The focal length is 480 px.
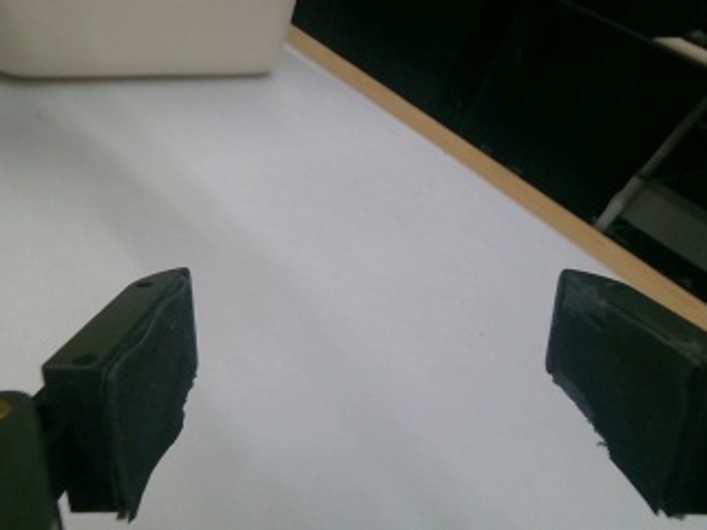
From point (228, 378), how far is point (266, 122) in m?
0.238

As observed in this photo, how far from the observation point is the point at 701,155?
1.381 m

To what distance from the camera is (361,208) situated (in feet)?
1.083

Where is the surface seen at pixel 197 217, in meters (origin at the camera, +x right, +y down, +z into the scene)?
(-0.089, -0.027, 0.269)

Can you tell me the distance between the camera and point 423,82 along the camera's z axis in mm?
1505

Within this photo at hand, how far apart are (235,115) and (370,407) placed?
25.6cm

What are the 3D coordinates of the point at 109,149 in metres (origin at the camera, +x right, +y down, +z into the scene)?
(-0.151, -0.072, 0.289)

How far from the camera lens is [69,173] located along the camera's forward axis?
10.27 inches

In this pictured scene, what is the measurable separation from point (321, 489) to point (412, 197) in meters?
0.234

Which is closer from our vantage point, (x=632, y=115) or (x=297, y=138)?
(x=297, y=138)

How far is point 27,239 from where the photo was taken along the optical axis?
0.219m

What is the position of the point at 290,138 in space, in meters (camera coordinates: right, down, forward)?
(-0.049, -0.099, 0.371)

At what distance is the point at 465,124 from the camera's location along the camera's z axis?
1.485m

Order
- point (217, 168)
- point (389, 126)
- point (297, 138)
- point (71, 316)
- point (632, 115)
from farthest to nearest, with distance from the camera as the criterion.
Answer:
point (632, 115), point (389, 126), point (297, 138), point (217, 168), point (71, 316)

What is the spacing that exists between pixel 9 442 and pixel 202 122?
32.6 centimetres

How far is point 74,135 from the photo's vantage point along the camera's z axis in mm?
287

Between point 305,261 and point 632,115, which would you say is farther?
point 632,115

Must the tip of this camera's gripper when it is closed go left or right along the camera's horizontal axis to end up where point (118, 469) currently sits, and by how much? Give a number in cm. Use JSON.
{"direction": "left", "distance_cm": 3.5}

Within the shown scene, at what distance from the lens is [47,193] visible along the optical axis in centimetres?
24.4

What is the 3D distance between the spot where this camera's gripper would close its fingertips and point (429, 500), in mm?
120

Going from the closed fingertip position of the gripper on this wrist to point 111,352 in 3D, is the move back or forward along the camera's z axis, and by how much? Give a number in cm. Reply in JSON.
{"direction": "back", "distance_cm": 4.8}

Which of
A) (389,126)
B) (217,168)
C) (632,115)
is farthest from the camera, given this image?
(632,115)

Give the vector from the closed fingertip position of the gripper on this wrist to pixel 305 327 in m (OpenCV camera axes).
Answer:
(-0.027, 0.024, 0.123)

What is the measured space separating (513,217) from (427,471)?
25.0cm

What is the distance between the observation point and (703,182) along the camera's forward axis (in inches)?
55.32

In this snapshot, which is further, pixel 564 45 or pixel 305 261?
pixel 564 45

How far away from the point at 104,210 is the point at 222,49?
0.660ft
